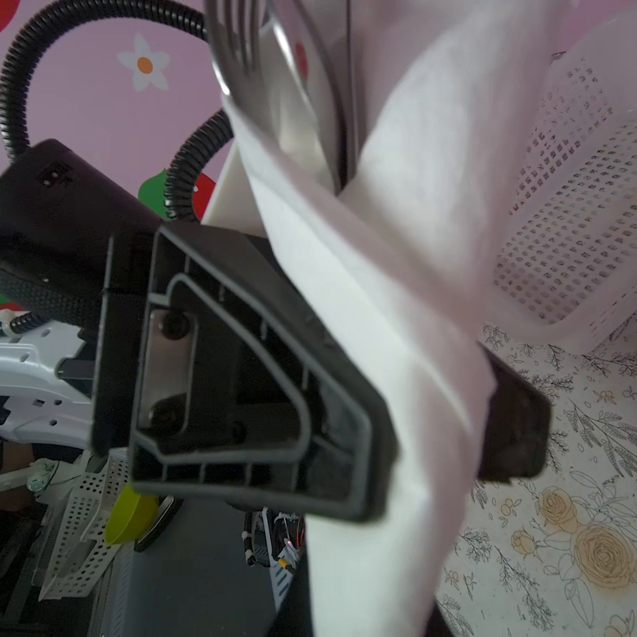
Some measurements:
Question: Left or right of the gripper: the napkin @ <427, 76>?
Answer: For the napkin @ <427, 76>, it's right.

